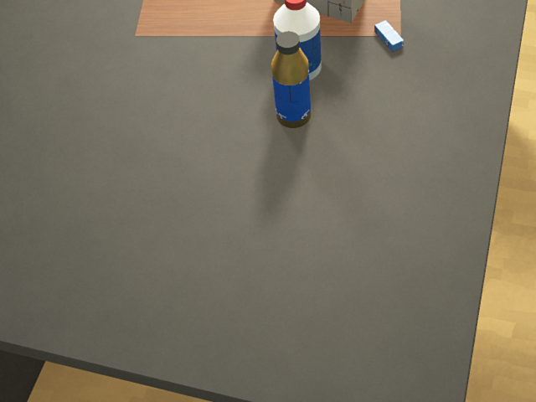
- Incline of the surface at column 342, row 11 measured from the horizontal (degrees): 90
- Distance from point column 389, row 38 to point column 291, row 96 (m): 0.22
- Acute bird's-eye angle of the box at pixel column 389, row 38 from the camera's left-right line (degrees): 63
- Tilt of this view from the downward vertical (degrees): 35
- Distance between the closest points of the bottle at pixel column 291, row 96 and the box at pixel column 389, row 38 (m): 0.16
